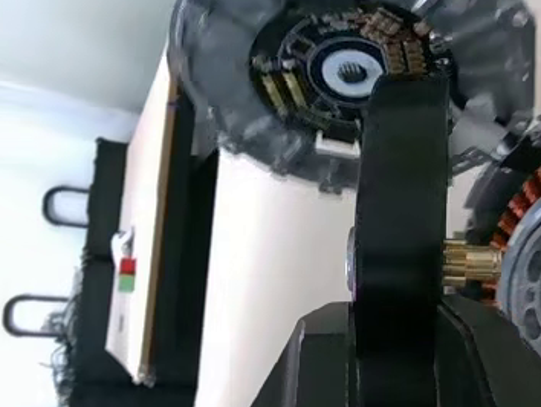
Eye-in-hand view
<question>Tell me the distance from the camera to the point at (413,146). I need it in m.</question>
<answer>Approximately 0.094 m.</answer>
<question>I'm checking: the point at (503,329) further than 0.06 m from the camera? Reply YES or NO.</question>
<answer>YES.</answer>
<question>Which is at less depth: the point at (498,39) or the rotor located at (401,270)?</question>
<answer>The rotor located at (401,270).</answer>
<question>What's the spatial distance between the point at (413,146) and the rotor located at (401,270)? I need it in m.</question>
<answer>Approximately 0.020 m.</answer>
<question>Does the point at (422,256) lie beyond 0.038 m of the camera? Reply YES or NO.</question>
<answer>YES.</answer>
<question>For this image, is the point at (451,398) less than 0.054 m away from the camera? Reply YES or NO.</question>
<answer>NO.</answer>
